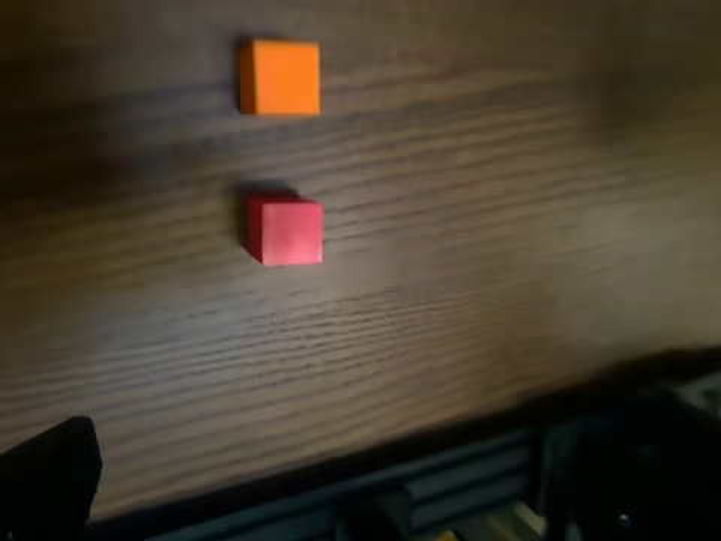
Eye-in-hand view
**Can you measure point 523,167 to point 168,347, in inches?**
8.3 inches

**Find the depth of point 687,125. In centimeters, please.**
33.6 centimeters

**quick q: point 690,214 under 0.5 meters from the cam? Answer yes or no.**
Yes

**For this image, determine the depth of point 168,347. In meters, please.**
0.213 meters

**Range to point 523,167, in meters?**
0.280 meters

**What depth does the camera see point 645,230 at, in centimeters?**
34.4 centimeters

